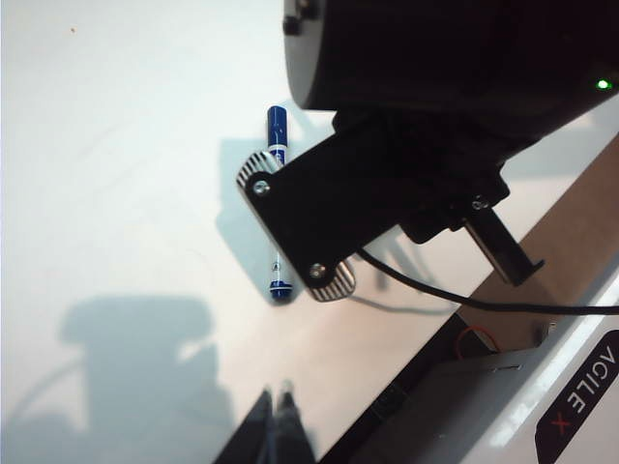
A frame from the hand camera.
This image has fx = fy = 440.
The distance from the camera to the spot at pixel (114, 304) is 11.4 inches.
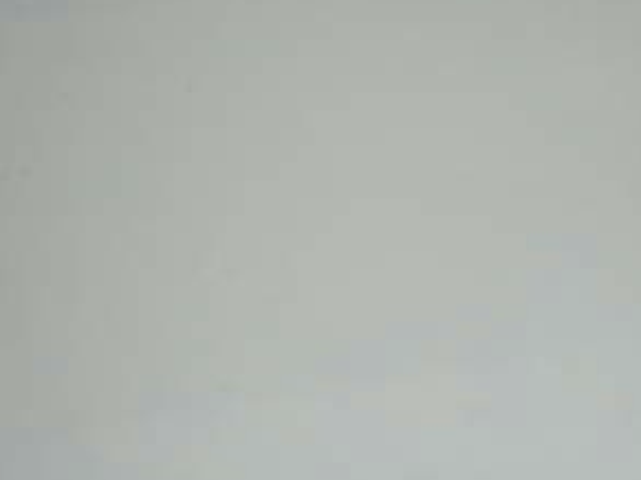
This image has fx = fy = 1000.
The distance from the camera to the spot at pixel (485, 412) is 10.3 inches.
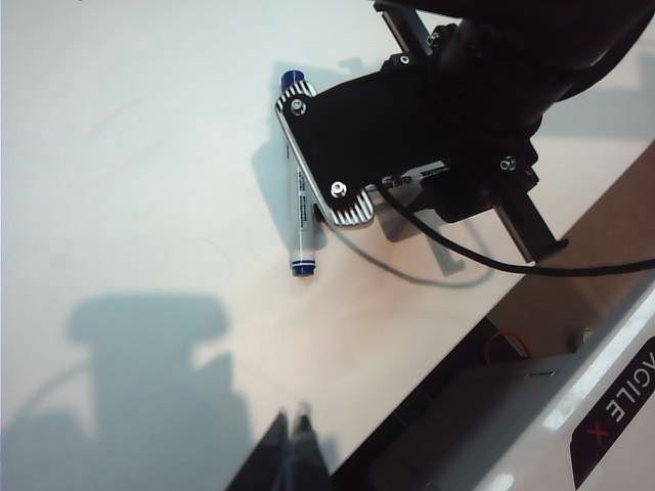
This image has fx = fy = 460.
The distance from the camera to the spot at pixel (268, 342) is 11.7 inches.
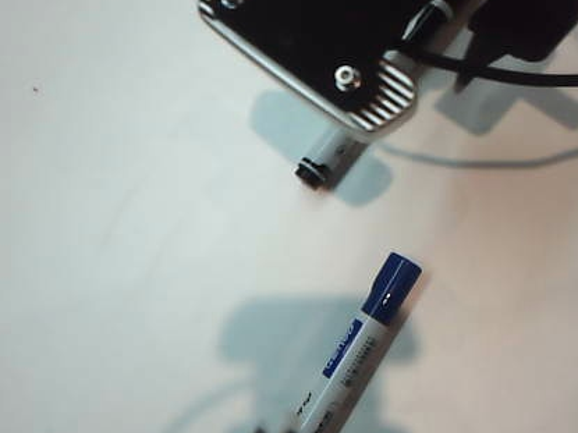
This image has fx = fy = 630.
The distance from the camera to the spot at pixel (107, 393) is 12.4 inches.
